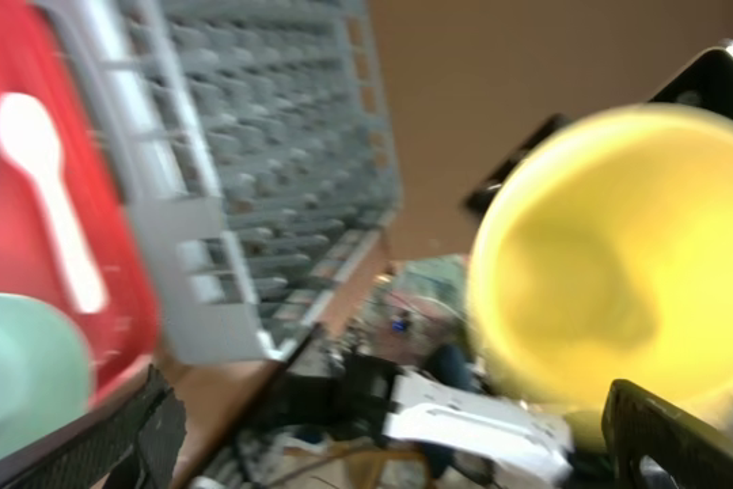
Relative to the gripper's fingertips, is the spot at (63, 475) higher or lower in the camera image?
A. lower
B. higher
A. lower

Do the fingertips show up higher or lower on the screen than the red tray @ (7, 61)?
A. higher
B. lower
B. lower

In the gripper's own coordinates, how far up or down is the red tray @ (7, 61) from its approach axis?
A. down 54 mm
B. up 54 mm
B. up 54 mm

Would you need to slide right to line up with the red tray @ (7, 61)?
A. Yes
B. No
B. No

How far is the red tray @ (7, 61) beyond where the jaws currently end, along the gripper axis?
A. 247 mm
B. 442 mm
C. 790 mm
A. 247 mm

